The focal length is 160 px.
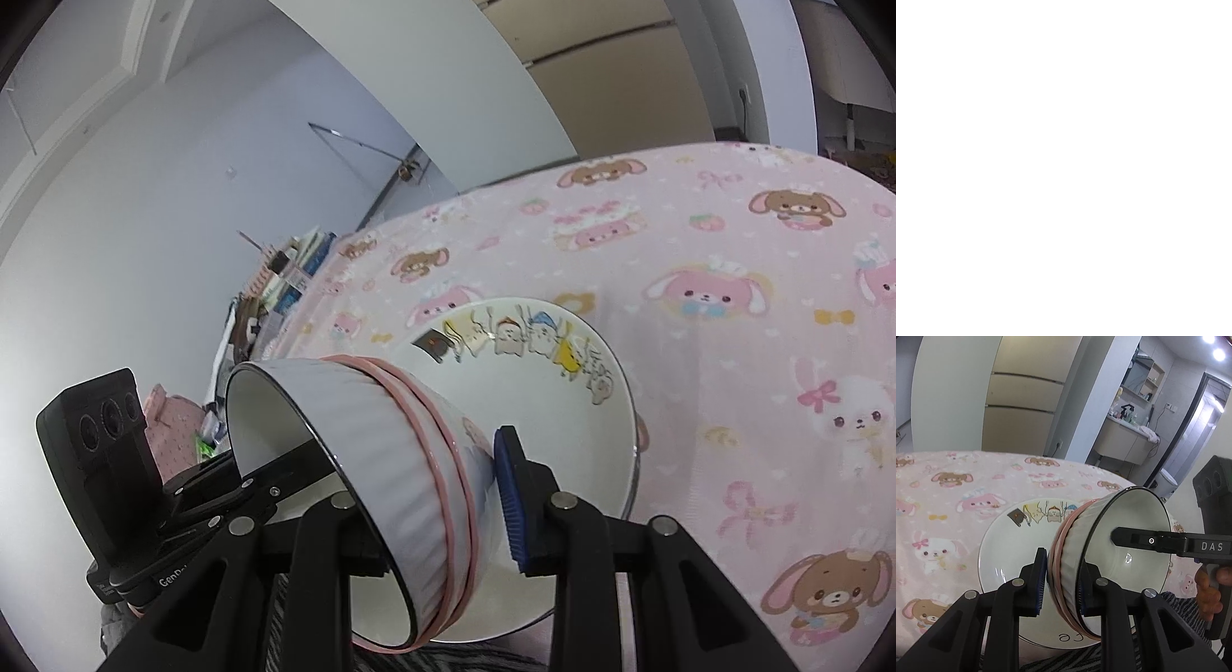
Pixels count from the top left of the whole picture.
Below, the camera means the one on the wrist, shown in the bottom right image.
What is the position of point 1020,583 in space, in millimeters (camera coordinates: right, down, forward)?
(-23, 41, 74)

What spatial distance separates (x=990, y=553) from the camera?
0.155 meters

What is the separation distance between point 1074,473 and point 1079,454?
1.159m

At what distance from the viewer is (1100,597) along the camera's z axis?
0.229 feet

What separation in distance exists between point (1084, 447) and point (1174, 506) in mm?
1097

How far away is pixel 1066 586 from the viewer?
85 millimetres

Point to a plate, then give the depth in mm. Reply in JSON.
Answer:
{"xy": [1013, 558], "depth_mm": 179}

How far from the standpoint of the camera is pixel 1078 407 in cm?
124.4

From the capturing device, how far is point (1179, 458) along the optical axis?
2590 mm

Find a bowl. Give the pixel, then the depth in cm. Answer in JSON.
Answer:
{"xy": [1109, 543], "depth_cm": 15.0}

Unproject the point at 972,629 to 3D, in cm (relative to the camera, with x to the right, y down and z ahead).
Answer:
(-3.8, 5.2, 4.3)

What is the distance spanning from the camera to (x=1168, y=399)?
1.444 metres

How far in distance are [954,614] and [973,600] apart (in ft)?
0.044

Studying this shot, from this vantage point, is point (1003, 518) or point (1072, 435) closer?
point (1003, 518)

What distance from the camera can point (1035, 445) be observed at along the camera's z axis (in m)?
1.218

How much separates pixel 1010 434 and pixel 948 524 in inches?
41.68

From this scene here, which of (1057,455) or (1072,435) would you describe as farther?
(1057,455)

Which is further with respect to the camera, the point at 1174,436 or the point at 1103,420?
the point at 1174,436

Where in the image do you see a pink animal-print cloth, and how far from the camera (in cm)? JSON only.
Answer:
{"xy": [930, 504], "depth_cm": 21.1}

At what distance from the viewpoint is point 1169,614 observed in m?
0.047
